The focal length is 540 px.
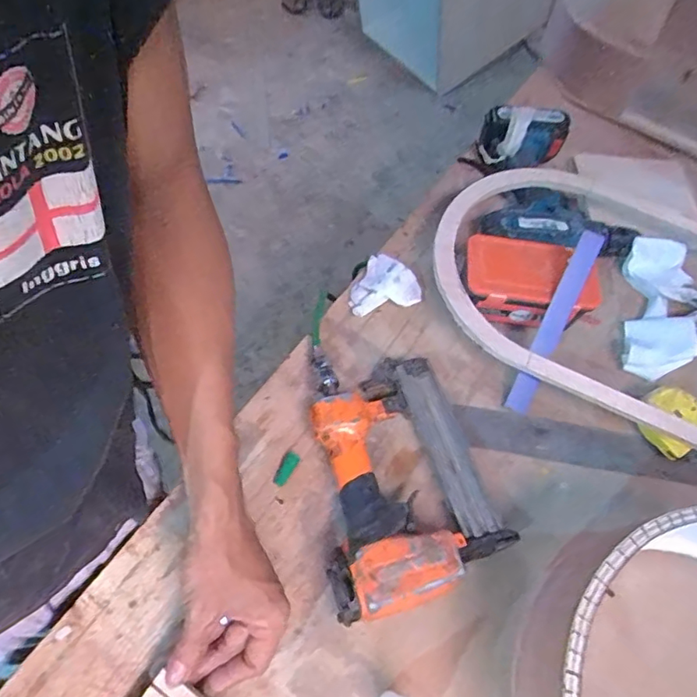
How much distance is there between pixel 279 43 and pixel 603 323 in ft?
6.027

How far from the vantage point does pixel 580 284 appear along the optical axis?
563 mm

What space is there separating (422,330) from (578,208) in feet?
0.817

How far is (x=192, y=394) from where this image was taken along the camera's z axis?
1.329ft

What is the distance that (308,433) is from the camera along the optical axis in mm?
537

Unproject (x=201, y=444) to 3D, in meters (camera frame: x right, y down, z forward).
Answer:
(-0.111, 0.072, 0.405)

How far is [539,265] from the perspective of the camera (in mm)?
545

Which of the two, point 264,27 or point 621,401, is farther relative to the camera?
point 264,27

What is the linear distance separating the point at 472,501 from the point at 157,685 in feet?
0.973

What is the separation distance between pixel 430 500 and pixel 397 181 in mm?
1314

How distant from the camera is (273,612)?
16.05 inches

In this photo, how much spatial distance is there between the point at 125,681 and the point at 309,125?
1.699 meters

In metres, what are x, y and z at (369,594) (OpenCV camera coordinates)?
(0.017, 0.194, 0.423)

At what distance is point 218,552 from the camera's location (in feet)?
1.316

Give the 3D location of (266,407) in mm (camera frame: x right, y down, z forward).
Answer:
(-86, 62, 563)

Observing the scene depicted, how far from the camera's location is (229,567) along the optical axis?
40.0 centimetres

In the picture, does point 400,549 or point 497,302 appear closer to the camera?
point 400,549

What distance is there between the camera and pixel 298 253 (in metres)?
1.518

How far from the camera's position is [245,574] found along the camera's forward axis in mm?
404

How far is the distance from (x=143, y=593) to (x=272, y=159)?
1505mm

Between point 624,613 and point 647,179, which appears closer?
point 624,613

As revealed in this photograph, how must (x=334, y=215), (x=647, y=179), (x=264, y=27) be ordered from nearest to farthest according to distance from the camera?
(x=647, y=179), (x=334, y=215), (x=264, y=27)

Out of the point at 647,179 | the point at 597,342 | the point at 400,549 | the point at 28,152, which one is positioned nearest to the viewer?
the point at 28,152
